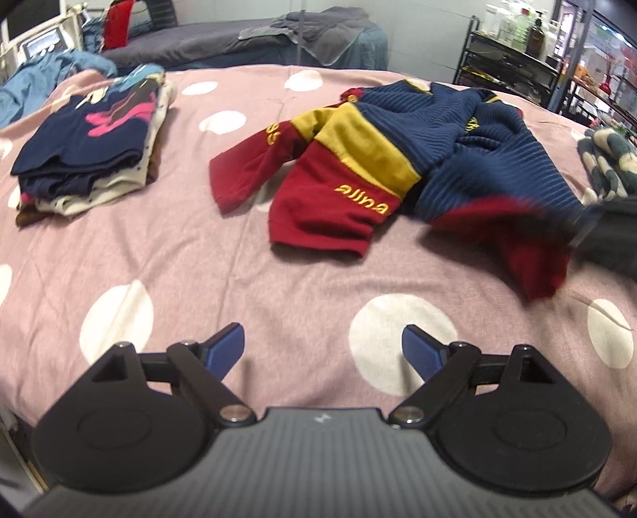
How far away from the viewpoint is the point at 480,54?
722 mm

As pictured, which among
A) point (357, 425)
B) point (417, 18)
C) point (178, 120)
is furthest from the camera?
point (417, 18)

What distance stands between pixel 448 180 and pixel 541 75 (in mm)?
969

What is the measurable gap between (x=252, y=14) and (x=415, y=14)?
931 mm

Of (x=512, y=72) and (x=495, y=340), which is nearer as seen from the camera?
(x=495, y=340)

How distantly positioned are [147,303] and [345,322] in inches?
5.45

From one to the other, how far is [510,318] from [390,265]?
9.7 centimetres

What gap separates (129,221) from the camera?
0.234m

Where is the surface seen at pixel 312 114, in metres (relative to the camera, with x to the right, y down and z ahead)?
(-0.008, -0.128, 0.243)

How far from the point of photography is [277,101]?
41.3 centimetres

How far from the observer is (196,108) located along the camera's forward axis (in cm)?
40.4

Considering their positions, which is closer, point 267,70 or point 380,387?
point 380,387

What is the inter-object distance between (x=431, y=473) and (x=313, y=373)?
0.124 metres

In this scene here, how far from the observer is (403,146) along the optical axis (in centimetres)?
21.7

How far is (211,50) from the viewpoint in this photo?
2.714 ft

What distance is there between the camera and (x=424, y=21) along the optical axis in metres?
1.043

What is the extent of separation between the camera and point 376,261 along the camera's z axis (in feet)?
0.692

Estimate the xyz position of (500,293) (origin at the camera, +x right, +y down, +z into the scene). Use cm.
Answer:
(13.2, 2.5, 18.9)

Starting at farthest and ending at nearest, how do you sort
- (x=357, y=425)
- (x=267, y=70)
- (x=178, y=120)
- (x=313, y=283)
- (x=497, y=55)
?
1. (x=497, y=55)
2. (x=267, y=70)
3. (x=178, y=120)
4. (x=313, y=283)
5. (x=357, y=425)

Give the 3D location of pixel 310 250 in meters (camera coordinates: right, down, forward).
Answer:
(-0.008, -0.006, 0.218)

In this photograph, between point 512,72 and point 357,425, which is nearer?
point 357,425

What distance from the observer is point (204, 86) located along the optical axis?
1.530 ft

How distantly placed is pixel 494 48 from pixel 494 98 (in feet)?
2.312
